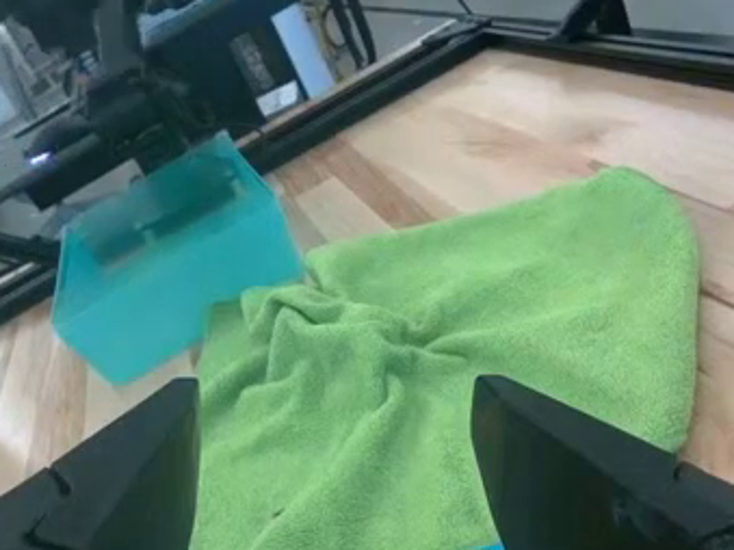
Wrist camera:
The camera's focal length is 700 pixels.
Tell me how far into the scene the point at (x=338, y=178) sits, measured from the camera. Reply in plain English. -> Approximately 25.0 inches.
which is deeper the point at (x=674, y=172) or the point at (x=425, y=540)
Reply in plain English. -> The point at (x=674, y=172), I'd say.
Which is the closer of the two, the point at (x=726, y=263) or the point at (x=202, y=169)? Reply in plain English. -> Looks like the point at (x=726, y=263).
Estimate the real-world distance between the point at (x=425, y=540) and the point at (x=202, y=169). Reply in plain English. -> Roughly 18.0 inches.
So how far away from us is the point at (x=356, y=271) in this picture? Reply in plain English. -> Approximately 18.6 inches.
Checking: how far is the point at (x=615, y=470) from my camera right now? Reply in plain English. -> About 3.0 inches from the camera.
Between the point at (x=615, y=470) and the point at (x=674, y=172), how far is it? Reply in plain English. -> I get 15.1 inches.
